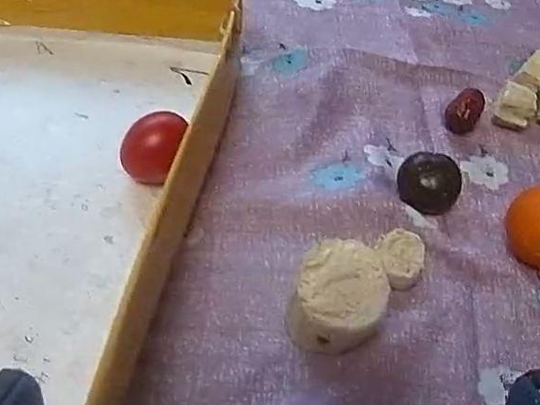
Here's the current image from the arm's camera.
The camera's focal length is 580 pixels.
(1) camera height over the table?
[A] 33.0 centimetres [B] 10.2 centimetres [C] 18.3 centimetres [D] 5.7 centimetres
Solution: C
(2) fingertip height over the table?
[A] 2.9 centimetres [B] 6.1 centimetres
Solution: B
